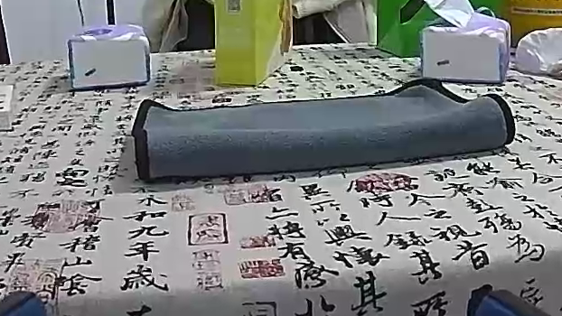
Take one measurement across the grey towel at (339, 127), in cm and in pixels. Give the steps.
Real size ≈ 29.5 cm
Endpoints: (133, 143), (511, 115)
Size in pixels = √((511 − 133)² + (143 − 115)²) = 379 px
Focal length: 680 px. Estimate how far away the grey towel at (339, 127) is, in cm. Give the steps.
Distance = focal length × real size / size in pixels = 680 × 29.5 / 379 = 52.9 cm
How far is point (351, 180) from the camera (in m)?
0.475
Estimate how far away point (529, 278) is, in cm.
34.8
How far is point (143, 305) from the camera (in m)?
0.329
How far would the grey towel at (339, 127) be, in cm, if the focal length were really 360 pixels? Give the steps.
Distance = focal length × real size / size in pixels = 360 × 29.5 / 379 = 28.0 cm
